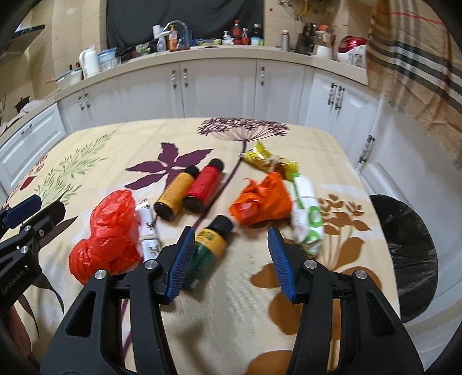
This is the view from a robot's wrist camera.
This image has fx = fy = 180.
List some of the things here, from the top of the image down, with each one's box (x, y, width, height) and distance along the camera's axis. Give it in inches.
1. red bottle: [241, 28, 9, 17]; 44.4 in
2. silver thermos: [281, 30, 9, 22]; 40.5 in
3. yellow wrapper: [240, 141, 58, 40]; 8.7 in
4. red bottle: [183, 158, 41, 55]; 6.5 in
5. yellow bottle: [154, 166, 45, 55]; 6.1 in
6. orange plastic bag: [229, 172, 63, 54]; 5.8 in
7. white wrapper: [290, 175, 34, 81]; 5.1 in
8. red plastic bag: [69, 190, 72, 95]; 4.3 in
9. orange plastic bag: [90, 190, 46, 45]; 5.2 in
10. white wrapper: [135, 199, 26, 62]; 5.2 in
11. green bottle: [183, 215, 51, 76]; 5.0 in
12. orange plastic bag: [69, 237, 72, 48]; 4.3 in

